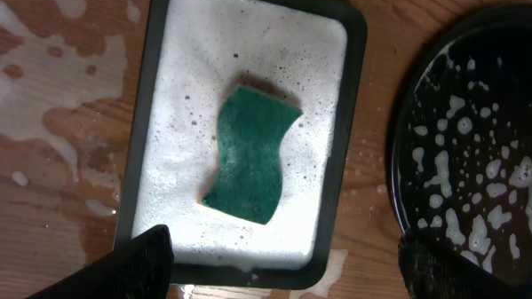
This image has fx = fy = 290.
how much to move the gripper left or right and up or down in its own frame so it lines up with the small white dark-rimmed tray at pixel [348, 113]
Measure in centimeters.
Move 6.4 centimeters right and 3.4 centimeters down.
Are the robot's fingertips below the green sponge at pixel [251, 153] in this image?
Yes.
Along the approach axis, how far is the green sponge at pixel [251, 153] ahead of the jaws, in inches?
Roughly 6.2 inches ahead of the tips.
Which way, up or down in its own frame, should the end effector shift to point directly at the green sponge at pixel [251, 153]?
You'd move down.
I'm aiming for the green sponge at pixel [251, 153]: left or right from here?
From what I can see, left.
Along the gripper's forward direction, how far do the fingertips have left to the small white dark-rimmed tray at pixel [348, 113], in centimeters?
That'd be 20.7 centimeters.
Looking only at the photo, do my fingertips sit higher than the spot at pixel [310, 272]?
Yes.
